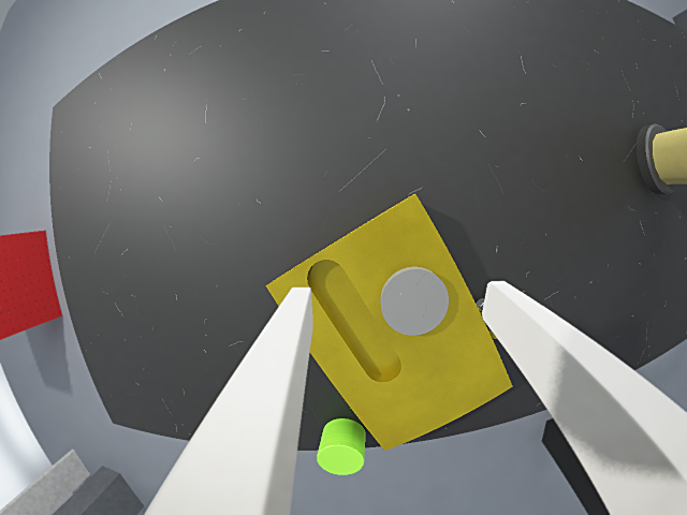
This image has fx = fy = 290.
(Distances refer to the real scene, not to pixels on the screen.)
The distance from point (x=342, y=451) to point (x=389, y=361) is 110 mm.
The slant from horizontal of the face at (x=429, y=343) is 0°.
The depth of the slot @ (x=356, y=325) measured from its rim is 12 mm.
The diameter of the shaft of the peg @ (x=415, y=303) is 50 mm.
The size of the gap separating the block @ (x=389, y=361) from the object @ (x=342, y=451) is 24 mm.
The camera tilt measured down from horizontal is 80°.
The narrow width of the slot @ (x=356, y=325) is 30 mm.
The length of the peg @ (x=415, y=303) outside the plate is 11 mm.
